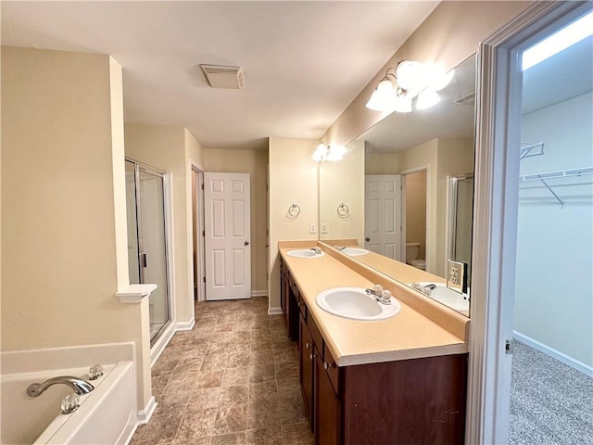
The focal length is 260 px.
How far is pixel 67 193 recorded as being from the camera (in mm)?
1538

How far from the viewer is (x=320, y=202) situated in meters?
3.30

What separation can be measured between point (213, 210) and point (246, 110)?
1862mm

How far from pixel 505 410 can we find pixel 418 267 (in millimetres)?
719

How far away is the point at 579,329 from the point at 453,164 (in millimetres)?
2112

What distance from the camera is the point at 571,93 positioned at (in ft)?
6.50

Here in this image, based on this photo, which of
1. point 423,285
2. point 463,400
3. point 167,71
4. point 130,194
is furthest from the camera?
point 130,194

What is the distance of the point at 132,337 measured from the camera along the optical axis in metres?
1.66

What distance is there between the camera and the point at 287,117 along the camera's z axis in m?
2.59

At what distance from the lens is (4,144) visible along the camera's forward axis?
56.9 inches

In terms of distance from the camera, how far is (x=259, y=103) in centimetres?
225

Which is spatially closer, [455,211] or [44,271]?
[455,211]

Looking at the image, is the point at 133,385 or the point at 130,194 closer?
the point at 133,385

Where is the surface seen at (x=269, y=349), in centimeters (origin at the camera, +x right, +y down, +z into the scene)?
(-27, 126, 255)

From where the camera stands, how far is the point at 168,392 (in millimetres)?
1966

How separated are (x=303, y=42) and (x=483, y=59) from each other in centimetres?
91

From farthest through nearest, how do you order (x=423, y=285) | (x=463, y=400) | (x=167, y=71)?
(x=167, y=71) → (x=423, y=285) → (x=463, y=400)

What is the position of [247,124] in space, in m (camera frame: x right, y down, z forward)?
(-0.53, -1.07, 2.80)

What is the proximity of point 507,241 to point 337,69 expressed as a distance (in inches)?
56.2

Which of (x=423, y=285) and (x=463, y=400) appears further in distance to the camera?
(x=423, y=285)

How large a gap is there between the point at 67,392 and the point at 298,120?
2764 mm

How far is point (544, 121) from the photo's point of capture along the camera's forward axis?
227 cm

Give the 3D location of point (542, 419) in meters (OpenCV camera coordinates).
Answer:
(1.55, 1.24, 1.61)
